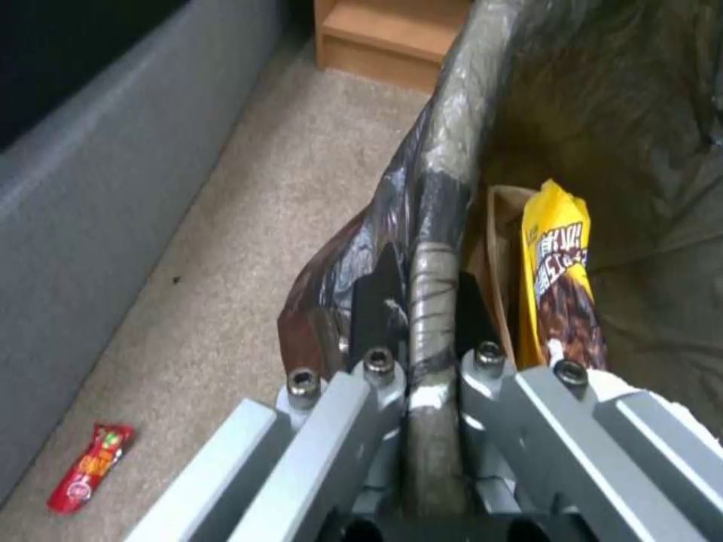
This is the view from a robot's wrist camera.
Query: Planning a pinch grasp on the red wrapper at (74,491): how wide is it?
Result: About 0.028 m
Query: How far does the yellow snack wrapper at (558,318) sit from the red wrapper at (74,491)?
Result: About 0.428 m
